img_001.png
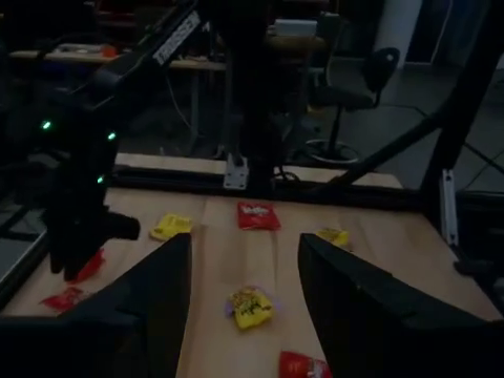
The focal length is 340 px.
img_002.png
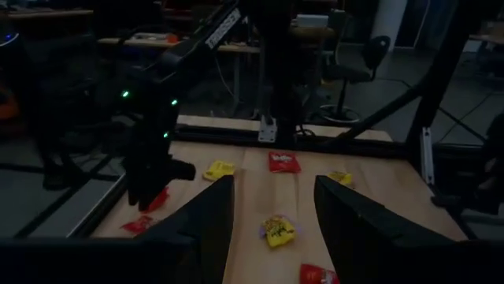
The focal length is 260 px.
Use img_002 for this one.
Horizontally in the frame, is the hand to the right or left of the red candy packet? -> right
